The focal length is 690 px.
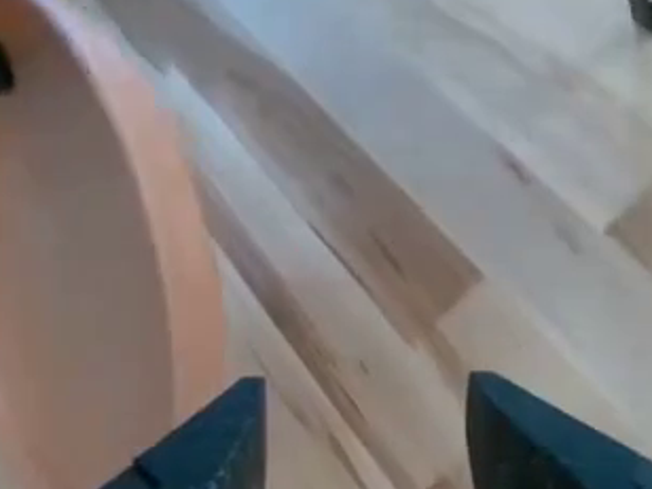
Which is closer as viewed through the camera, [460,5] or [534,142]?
[534,142]

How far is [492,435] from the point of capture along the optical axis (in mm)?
91

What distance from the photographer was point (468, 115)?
12.31 inches

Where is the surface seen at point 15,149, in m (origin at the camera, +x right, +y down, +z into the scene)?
(-0.113, -0.034, 0.247)

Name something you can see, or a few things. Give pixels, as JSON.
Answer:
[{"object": "plate", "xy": [70, 308]}]

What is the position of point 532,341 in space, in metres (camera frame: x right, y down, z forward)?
(0.082, 0.039, 0.274)

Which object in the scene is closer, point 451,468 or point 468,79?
point 451,468

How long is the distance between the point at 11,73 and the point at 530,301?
0.209 m

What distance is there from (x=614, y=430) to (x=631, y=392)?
1.5 cm

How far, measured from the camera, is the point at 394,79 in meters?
0.336

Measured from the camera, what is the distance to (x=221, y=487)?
6.9 cm

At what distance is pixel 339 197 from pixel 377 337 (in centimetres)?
7.2

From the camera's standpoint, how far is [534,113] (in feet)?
0.980

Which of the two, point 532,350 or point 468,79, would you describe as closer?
point 532,350

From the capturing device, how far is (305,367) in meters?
0.318

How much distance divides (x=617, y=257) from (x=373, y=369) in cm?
10.9

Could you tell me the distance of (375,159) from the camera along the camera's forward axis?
0.329 metres

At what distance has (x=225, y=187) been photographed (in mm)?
369
